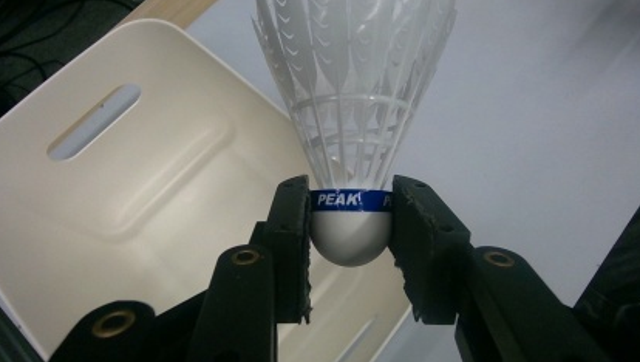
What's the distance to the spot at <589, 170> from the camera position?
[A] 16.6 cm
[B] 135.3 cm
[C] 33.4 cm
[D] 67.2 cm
C
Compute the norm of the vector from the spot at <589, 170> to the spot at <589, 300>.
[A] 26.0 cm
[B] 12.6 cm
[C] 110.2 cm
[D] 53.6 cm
B
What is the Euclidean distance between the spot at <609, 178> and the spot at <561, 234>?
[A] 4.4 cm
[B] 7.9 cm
B
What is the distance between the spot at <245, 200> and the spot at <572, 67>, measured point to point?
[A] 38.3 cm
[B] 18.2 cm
A
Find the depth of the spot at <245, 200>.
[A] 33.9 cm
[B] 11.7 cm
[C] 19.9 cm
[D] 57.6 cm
A
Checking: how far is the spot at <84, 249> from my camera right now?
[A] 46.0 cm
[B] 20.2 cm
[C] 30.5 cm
C
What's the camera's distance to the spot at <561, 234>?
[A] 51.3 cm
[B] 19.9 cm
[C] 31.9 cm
C
